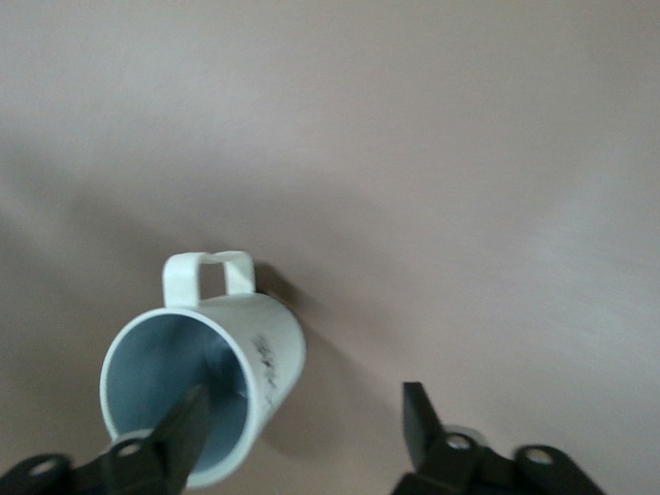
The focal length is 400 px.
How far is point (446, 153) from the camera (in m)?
0.247
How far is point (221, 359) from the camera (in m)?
0.248
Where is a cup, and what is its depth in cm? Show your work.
Pixel: (234, 342)
Edges: (136, 317), (274, 409)
Size in the image = sqrt((274 - 136)^2 + (409 - 317)^2) = 166 px
Actual size: about 7.7 cm
Distance = focal length * actual size / size in the image = 400 * 7.7 / 166 = 18.6 cm
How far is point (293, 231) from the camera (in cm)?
26.6
